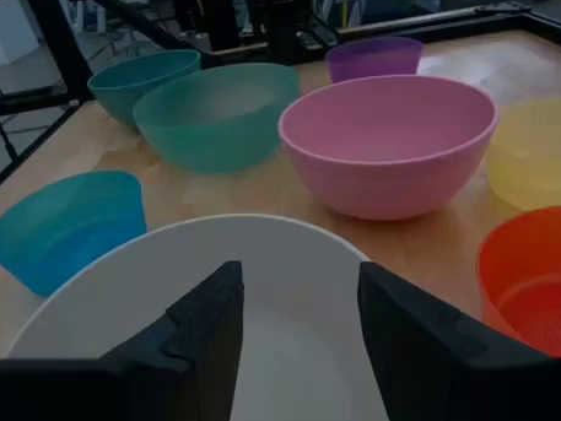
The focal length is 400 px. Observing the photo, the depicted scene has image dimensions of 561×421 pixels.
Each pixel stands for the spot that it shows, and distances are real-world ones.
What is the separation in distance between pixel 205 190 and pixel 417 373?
0.330m

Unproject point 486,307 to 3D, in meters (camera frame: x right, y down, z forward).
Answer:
(0.101, 0.048, 0.200)

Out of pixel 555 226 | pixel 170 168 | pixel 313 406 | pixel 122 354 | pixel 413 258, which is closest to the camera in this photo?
pixel 122 354

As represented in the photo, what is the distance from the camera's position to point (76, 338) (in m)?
0.198

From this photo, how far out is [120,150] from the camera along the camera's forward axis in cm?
48.9

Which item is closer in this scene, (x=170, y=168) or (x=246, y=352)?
(x=246, y=352)

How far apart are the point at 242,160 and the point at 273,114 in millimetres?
57

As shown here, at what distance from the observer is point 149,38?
2.164 ft

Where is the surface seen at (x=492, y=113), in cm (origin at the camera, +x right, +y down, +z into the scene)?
(13.7, -6.3, 26.5)

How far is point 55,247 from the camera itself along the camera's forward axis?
1.091 feet

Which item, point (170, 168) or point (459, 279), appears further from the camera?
point (170, 168)

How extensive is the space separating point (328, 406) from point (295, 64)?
0.589 metres

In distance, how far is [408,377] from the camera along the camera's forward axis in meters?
0.075

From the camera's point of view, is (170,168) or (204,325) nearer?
(204,325)

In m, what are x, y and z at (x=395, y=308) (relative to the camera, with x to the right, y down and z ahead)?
(0.022, 0.019, 0.079)

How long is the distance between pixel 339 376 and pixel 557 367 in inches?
7.23

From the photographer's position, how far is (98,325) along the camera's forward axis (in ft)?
0.684

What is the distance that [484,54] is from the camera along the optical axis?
0.587 metres

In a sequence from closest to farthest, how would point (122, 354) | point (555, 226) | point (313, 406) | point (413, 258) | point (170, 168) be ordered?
point (122, 354), point (313, 406), point (555, 226), point (413, 258), point (170, 168)

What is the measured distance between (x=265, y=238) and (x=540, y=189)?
0.220m

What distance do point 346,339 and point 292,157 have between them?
13.0 cm

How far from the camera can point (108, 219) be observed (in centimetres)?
35.0

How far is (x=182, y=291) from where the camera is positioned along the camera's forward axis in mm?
236
